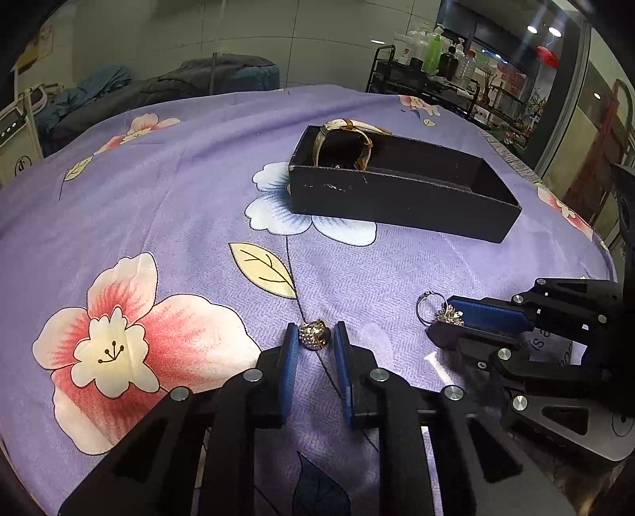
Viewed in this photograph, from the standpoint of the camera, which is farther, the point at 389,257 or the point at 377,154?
the point at 377,154

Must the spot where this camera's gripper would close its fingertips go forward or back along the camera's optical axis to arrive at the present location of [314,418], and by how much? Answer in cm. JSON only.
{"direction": "back", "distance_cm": 3.4}

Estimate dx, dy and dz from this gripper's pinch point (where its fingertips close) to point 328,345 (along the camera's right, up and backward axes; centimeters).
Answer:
(0.6, -0.6, 0.9)

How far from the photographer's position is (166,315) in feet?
0.398

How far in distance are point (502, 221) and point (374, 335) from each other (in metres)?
0.152

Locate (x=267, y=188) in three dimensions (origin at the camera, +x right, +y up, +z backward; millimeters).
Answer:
(-44, 70, -206)

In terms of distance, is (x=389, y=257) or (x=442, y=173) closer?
(x=389, y=257)

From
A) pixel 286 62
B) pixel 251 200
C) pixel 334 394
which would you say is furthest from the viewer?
pixel 286 62

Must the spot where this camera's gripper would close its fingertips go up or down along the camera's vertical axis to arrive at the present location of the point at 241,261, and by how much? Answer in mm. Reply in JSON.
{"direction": "up", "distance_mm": 39}

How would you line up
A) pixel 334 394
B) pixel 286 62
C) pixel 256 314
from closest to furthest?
1. pixel 334 394
2. pixel 256 314
3. pixel 286 62

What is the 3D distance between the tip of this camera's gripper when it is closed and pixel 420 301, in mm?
67

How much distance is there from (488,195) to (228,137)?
0.947 ft

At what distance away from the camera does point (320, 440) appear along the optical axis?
89 mm

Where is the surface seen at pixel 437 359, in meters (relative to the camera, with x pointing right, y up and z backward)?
(0.067, -0.052, -0.118)

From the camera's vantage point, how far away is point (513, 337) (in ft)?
0.285

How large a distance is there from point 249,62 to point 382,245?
1059 millimetres

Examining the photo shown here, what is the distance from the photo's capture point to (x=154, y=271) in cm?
14.0

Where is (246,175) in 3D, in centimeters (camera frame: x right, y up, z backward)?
(-6.9, 8.9, -21.9)

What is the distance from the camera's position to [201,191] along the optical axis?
0.653 feet

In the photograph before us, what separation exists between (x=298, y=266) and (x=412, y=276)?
0.246 feet

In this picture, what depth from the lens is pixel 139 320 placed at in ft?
0.377

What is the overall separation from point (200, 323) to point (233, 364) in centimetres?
3.1

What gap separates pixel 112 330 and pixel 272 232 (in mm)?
130

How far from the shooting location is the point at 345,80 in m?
1.067

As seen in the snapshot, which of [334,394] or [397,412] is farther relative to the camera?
[334,394]

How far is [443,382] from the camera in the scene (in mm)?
109

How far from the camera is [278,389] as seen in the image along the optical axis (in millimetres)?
75
